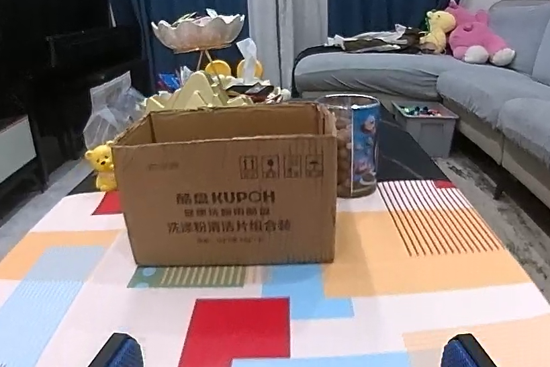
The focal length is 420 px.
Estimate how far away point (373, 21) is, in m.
2.639
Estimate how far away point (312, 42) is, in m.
2.709
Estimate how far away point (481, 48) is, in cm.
209.1
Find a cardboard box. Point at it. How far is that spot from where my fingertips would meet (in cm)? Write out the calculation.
Where the fingertips would meet: at (295, 332), depth ~ 12.9 cm
Cardboard box: at (220, 185), depth ~ 41.3 cm
Ahead = object depth - fingertip depth = 41.3 - 12.9 = 28.4 cm
Right of the fingertips ~ -7.3 cm
Down from the fingertips ~ -7.0 cm
Total distance = sqrt(ahead**2 + right**2 + down**2) = sqrt(28.4**2 + (-7.3)**2 + (-7.0)**2) = 30.1 cm
